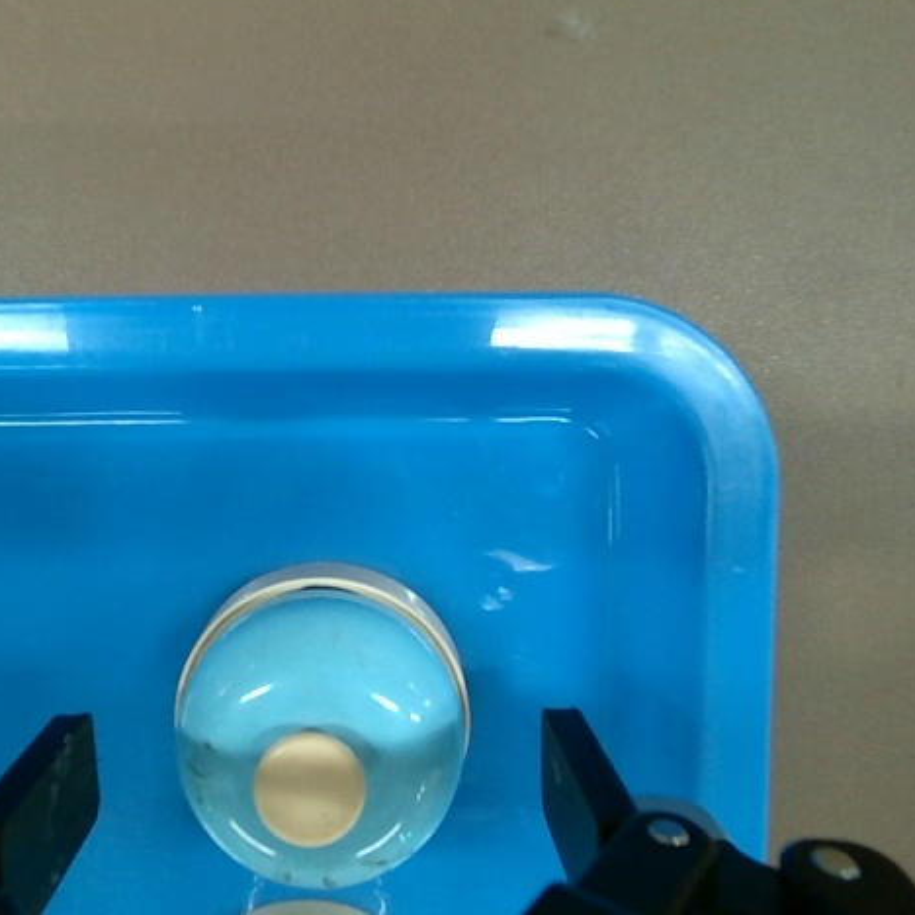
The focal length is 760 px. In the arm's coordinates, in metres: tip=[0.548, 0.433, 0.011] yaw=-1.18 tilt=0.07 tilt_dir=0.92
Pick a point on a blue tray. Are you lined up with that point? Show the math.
Blue tray: pixel (4, 503)
Spot straight below the gripper: (318, 724)
Error right in the picture ≈ -0.072 m
Error up in the picture ≈ 0.048 m
Picture right, in the arm's axes = (cos(yaw), sin(yaw)) = (cos(-1.18), sin(-1.18)) = (0.381, -0.925)
Picture up, in the arm's axes = (-sin(yaw), cos(yaw)) = (0.925, 0.381)
Move = error right × picture right + error up × picture up = -0.072 × (0.381, -0.925) + 0.048 × (0.925, 0.381) = (0.017, 0.085) m
Goal = tip + move = (0.548, 0.433) + (0.017, 0.085) = (0.565, 0.518) m
Length of the move = √(0.017² + 0.085²) = 0.087 m
Lined up (within 0.02 m)? 0.087 ≥ 0.02, so no
